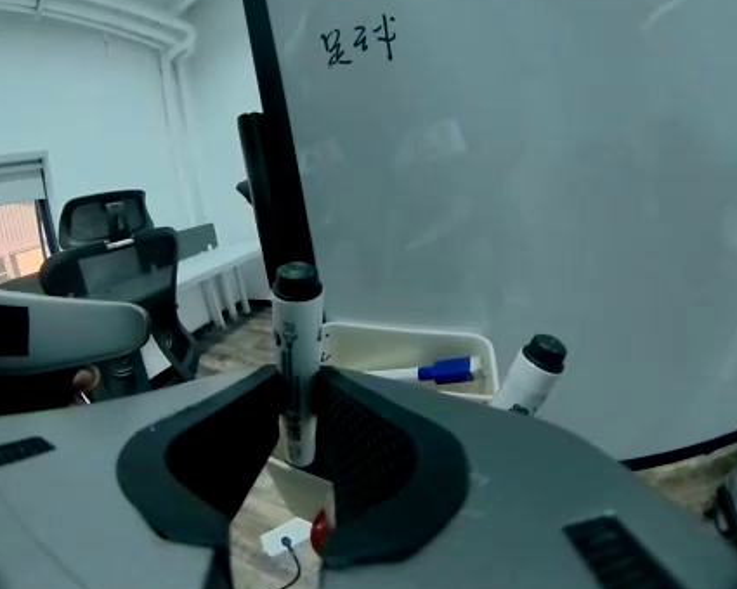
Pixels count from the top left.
Of the blue marker seen at (446,373) and the whiteboard marker seen at (299,361), nearest the camera position is the whiteboard marker.
By my estimate, pixel (293,427) is 0.106 m from the camera.
Along the camera's viewing axis, pixel (307,413) is 0.106 m out.
Pixel (77,175) appears at a camera distance of 0.986 m.
In this image, the depth of pixel (271,99) is roughly 0.141 m.
The z-distance from the camera to pixel (496,35) is 0.099 m.
From the viewpoint of this photo, pixel (207,258) is 1.861 m away.
The distance between the lens and pixel (385,32) is 0.109 m.
